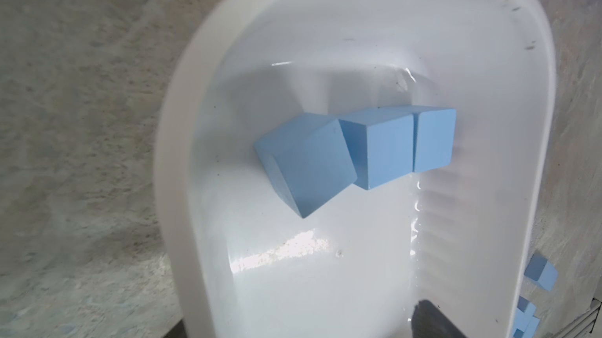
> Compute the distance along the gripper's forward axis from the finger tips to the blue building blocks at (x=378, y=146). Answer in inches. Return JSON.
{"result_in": 1.5}
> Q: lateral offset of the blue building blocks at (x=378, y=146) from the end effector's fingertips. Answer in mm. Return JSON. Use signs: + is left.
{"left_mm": -26}
